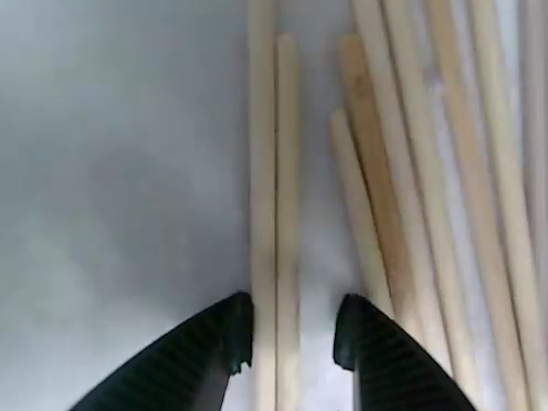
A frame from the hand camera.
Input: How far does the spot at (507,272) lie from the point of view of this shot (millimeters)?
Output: 143 mm.
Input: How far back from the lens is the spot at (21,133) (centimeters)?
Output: Close to 12.7 cm.
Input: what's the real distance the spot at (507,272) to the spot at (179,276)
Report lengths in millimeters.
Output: About 94 mm, straight-line.
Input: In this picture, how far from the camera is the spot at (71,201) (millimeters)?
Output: Estimated at 132 mm.
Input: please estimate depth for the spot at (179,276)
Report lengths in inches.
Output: It's 5.5 in away.
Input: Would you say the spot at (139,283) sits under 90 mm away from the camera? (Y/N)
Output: N
